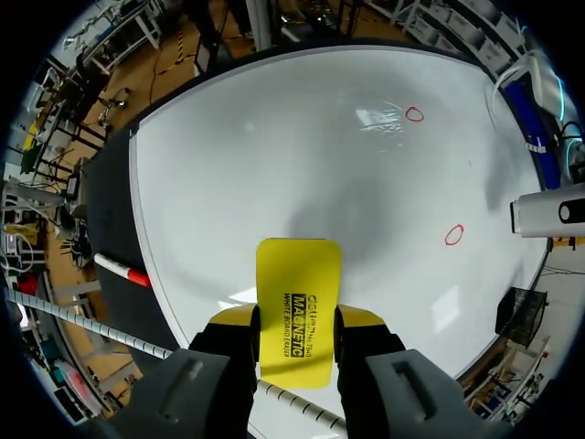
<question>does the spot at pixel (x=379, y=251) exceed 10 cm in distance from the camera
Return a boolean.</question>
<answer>true</answer>
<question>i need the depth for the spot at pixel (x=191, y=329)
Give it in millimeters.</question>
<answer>around 172 mm</answer>
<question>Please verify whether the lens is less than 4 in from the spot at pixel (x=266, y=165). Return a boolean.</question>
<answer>false</answer>
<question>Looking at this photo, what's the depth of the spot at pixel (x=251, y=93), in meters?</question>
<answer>around 0.192 m</answer>
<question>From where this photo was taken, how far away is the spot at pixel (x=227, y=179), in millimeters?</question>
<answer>around 184 mm</answer>
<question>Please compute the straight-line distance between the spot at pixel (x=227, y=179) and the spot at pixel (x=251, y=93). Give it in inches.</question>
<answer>around 4.5 in</answer>
